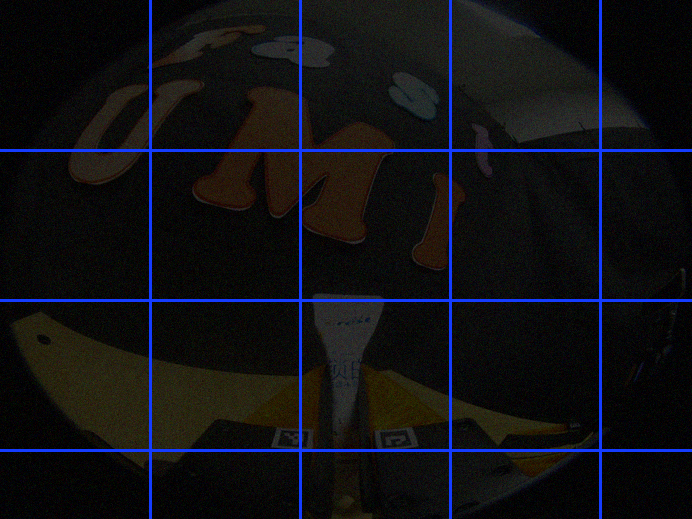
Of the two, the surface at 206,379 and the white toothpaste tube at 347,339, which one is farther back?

The surface at 206,379

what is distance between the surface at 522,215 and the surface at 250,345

115.6cm

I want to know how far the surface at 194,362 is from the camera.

38.0cm

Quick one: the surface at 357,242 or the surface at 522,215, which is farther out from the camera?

The surface at 522,215

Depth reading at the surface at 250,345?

44.1cm

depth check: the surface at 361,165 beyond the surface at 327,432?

Yes

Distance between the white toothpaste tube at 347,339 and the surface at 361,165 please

45.4cm

